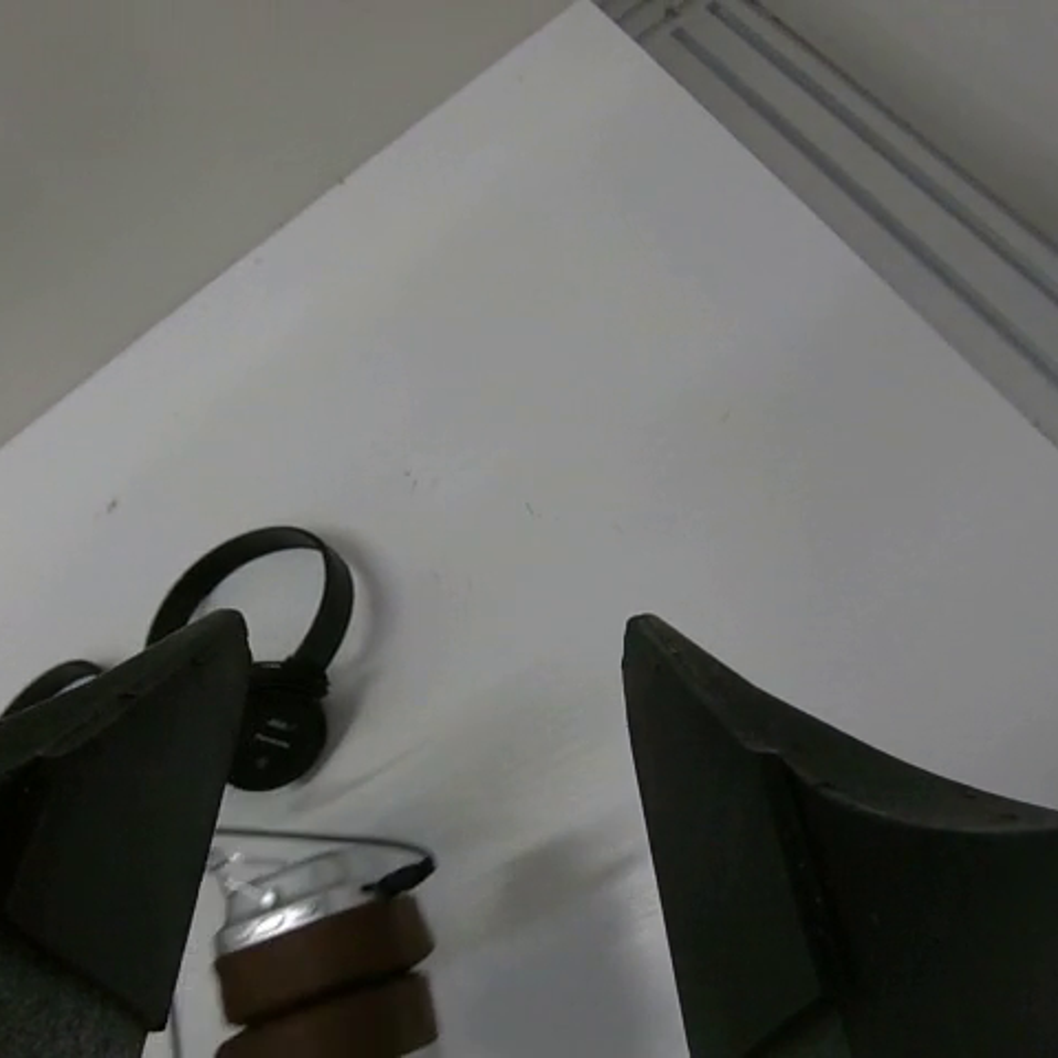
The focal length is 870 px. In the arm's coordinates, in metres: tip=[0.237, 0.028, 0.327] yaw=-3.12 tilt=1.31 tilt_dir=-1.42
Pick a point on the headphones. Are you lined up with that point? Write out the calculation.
Headphones: at (281, 748)
Spot straight below the gripper: (748, 801)
Offset right in the picture ≈ -0.246 m
Offset up in the picture ≈ 0.034 m
Picture right, in the arm's axes = (cos(yaw), sin(yaw)) = (cos(-3.12), sin(-3.12)) = (-1.000, -0.022)
Picture up, in the arm's axes = (-sin(yaw), cos(yaw)) = (0.022, -1.000)
Move = offset right * picture right + offset up * picture up = -0.246 * (-1.000, -0.022) + 0.034 * (0.022, -1.000) = (0.247, -0.029) m
New position = tip + move = (0.237, 0.028) + (0.247, -0.029) = (0.484, -0.001) m
Distance to move = sqrt(0.247^2 + (-0.029)^2) = 0.249 m
Lined up (within 0.02 m)? 0.249 >= 0.02, so no
